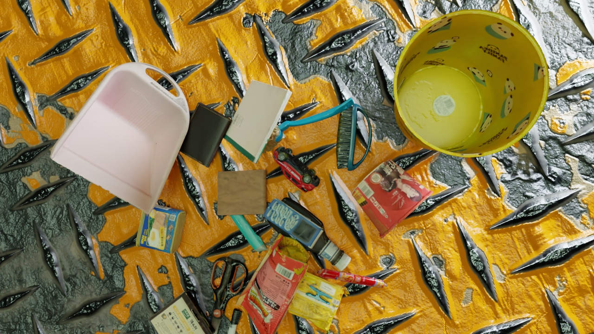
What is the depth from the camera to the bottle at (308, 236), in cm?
92.0
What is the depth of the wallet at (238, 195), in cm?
94.9
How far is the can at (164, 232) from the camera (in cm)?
96.2
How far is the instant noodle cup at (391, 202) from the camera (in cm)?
85.7
